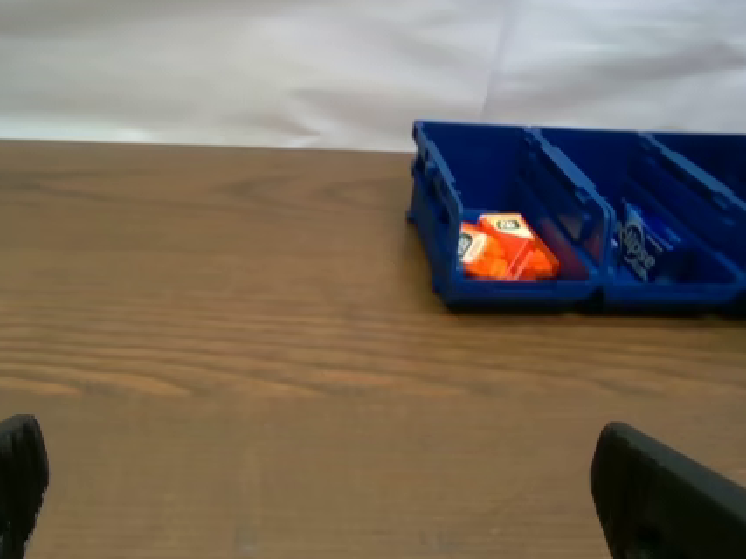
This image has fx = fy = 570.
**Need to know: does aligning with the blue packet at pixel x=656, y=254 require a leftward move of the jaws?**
no

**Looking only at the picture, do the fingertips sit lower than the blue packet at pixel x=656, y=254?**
yes

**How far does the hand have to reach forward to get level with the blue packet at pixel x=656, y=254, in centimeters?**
29.8

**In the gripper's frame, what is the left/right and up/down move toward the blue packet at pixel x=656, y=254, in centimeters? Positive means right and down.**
(22.8, 10.9)

